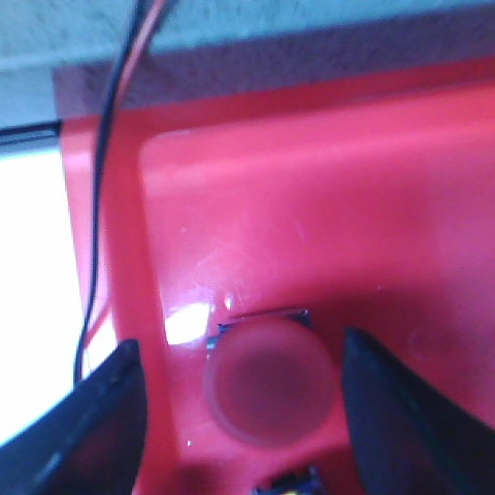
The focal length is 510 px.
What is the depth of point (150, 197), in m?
0.225
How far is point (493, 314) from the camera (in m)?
0.217
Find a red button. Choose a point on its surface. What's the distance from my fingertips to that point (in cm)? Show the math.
Where the fingertips would meet: at (251, 374), depth ≈ 11.7 cm
Red button: at (267, 376), depth ≈ 14.3 cm
Ahead = object depth − fingertip depth = 14.3 − 11.7 = 2.6 cm
Right of the fingertips ≈ 0.5 cm
Down from the fingertips ≈ 0.8 cm
Straight-line distance = √(ahead² + right² + down²) = √(2.6² + 0.5² + 0.8²) = 2.8 cm
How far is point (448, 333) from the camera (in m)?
0.217
